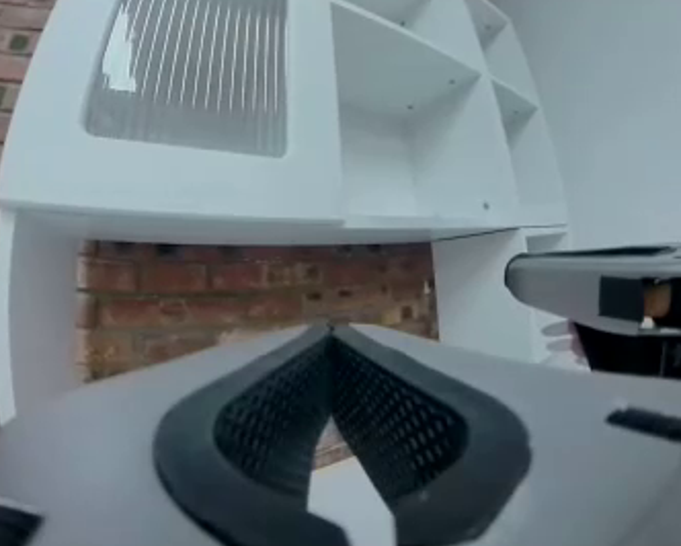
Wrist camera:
Measured from the camera, the spot at (167, 290) is 0.495 meters away.
The camera depth at the spot at (472, 91) is 0.545 meters.
In the real scene, the spot at (214, 204) and the spot at (167, 290) are separated by 0.333 meters, point to point.
Between the spot at (464, 99) and the spot at (542, 202), the one that lies farther from the camera is the spot at (542, 202).
The image puts the spot at (214, 204) at a depth of 0.237 meters.
